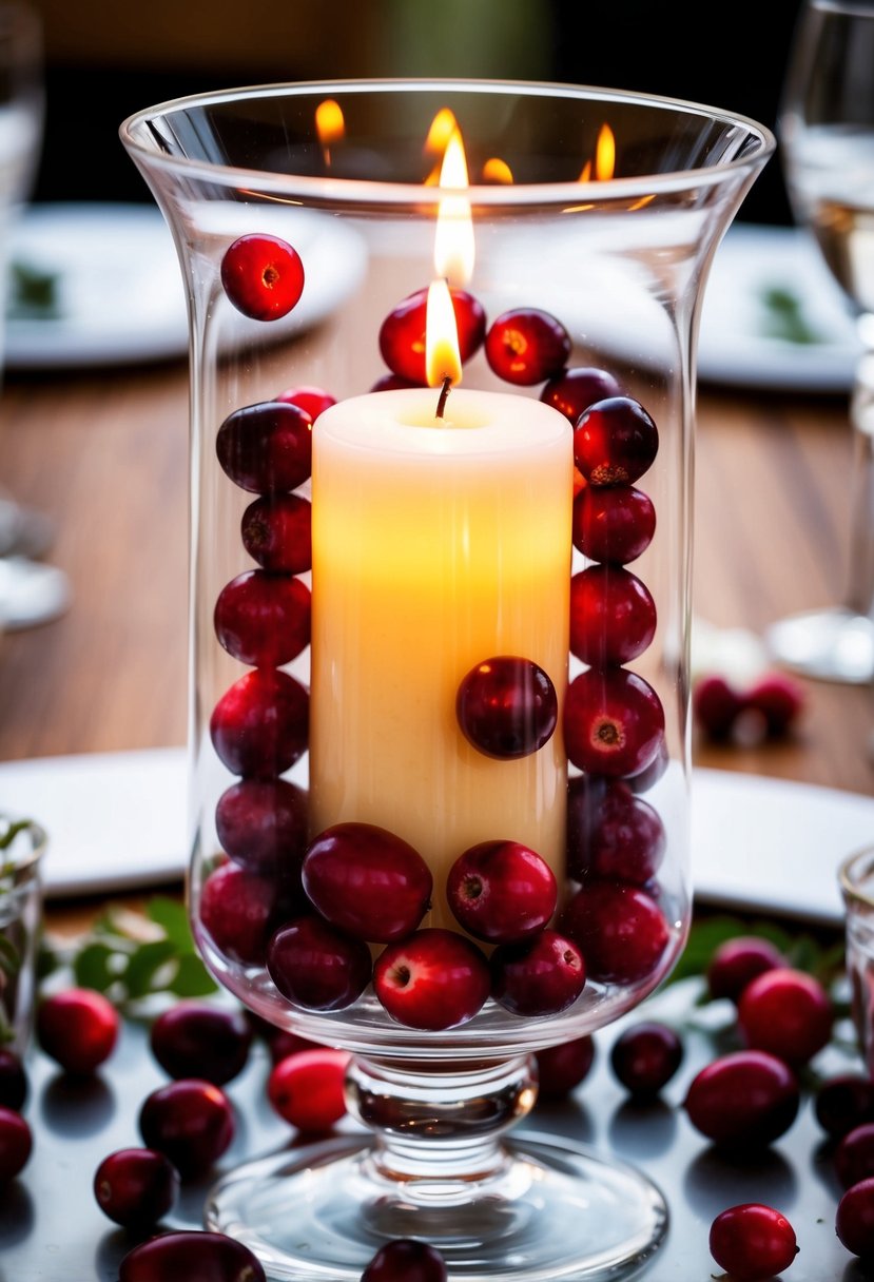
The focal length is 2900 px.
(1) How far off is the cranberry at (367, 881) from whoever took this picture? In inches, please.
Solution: About 17.1 inches.
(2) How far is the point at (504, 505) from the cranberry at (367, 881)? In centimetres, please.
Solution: About 6.0 centimetres.
